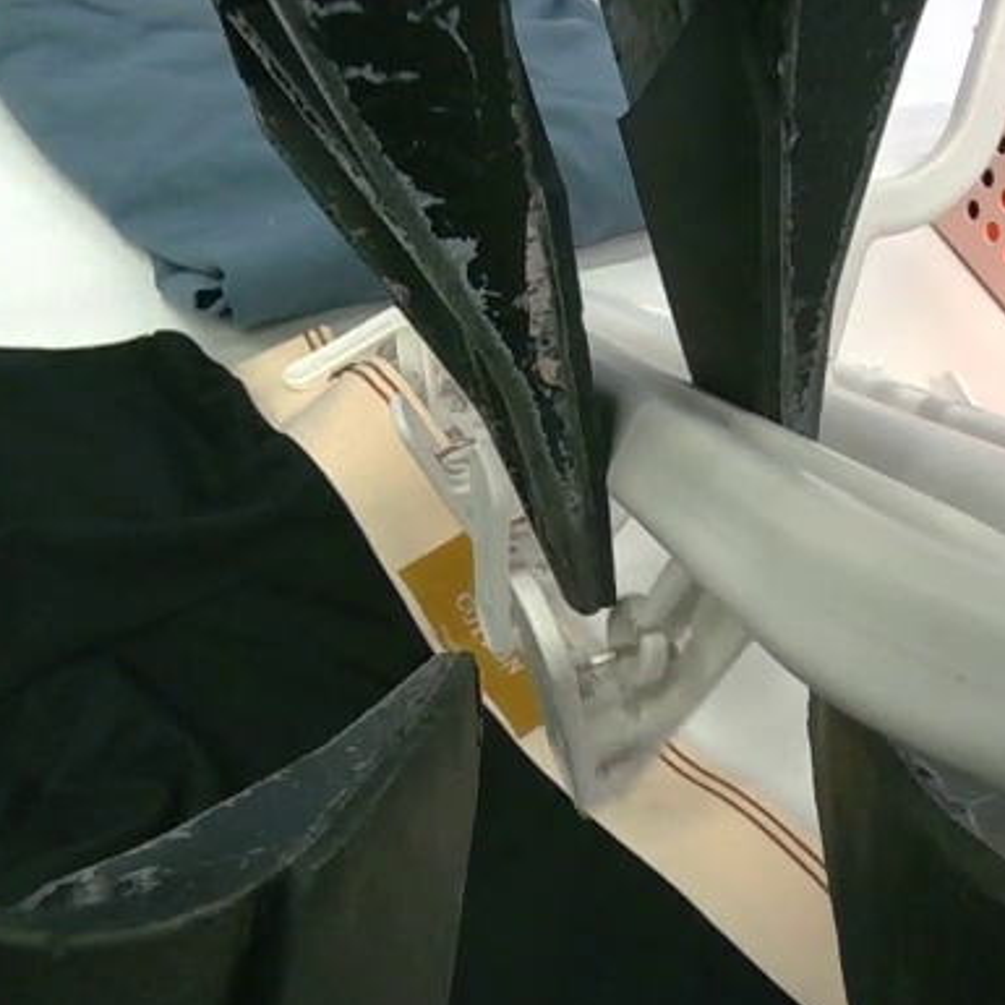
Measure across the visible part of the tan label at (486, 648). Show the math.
Physical span: about 5.7 cm
Opposite edges: (431, 552), (533, 729)
Span in pixels = sqrt((533 - 431)^2 + (729 - 552)^2) = 204 px
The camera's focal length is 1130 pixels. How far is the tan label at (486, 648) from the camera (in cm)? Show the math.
Depth = focal length * physical span / span in pixels = 1130 * 5.7 / 204 = 31.6 cm
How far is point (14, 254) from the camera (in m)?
0.37
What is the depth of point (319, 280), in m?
0.37
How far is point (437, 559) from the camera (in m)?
0.31
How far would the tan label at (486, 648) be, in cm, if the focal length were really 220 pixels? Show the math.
Depth = focal length * physical span / span in pixels = 220 * 5.7 / 204 = 6.1 cm
